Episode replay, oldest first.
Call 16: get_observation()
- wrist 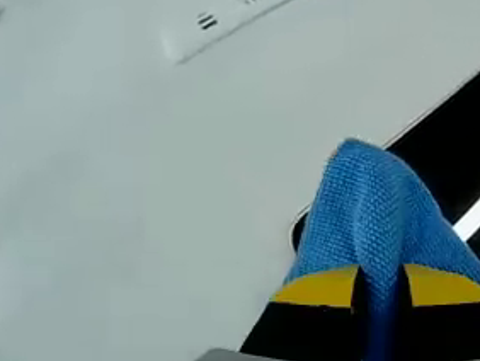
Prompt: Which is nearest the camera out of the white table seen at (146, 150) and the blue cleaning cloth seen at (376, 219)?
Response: The blue cleaning cloth

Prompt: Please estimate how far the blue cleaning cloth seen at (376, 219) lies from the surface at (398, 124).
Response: 3.6in

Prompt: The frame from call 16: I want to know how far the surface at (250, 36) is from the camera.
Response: 10.0in

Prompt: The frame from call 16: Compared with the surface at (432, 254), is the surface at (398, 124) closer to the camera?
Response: No

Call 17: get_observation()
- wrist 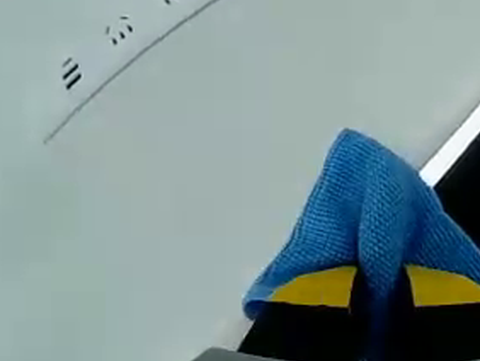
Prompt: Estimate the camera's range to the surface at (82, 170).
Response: 7.4in

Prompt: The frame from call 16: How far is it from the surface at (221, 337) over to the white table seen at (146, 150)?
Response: 5.0in

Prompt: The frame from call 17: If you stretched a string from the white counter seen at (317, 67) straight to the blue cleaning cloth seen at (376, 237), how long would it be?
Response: 3.8in

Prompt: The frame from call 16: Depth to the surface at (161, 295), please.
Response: 7.5in

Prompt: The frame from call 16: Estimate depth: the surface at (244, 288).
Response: 6.9in

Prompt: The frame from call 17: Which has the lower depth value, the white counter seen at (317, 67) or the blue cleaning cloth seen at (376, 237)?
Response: The blue cleaning cloth

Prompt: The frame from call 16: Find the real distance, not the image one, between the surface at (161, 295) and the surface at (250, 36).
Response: 7.4in

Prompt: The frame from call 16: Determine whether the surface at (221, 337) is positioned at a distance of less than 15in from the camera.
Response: Yes

